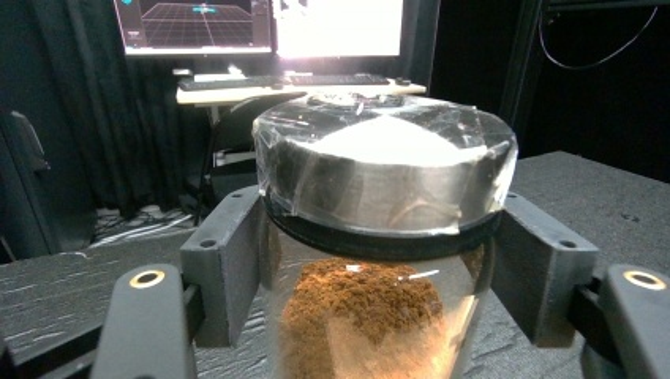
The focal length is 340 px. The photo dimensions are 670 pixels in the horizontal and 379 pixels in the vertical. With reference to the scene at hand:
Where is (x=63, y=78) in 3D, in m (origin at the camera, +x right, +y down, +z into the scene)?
(-1.344, -0.554, 1.693)

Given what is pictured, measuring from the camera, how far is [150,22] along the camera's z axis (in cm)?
158.6

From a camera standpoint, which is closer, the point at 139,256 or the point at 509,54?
the point at 139,256

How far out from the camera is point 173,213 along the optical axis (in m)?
2.037

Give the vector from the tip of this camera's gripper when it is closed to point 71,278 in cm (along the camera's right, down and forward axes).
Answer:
(-16.8, 4.7, 9.2)

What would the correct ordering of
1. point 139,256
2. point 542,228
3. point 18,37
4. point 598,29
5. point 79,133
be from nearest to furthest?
point 542,228 < point 139,256 < point 598,29 < point 18,37 < point 79,133

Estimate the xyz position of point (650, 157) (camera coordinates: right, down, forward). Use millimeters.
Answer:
(905, -91, 969)

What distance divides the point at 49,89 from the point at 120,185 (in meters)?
0.590

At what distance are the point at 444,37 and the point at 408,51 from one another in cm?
108.2

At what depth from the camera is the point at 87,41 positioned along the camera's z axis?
1.691m

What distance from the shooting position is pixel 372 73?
207.7 centimetres

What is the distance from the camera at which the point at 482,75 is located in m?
1.153

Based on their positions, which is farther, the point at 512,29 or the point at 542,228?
the point at 512,29

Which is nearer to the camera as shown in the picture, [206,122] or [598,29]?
[598,29]

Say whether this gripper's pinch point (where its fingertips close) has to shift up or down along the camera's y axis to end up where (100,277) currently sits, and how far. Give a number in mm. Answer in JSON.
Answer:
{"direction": "down", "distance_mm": 47}

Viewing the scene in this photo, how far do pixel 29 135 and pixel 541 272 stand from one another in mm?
1620

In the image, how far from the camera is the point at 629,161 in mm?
1015

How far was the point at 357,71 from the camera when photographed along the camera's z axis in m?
2.063

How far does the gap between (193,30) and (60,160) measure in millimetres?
856

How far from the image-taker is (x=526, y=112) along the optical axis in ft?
4.036

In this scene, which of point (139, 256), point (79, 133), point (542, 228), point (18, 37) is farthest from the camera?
point (79, 133)

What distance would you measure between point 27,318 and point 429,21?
87.83 inches

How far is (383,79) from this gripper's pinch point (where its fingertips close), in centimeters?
182.1

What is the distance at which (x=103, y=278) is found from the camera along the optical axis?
0.672 ft

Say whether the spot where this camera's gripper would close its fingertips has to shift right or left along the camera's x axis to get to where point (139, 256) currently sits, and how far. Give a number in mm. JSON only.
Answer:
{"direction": "left", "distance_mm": 137}

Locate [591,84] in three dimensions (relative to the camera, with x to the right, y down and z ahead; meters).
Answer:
(0.816, -0.330, 1.070)

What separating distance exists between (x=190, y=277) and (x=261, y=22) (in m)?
1.962
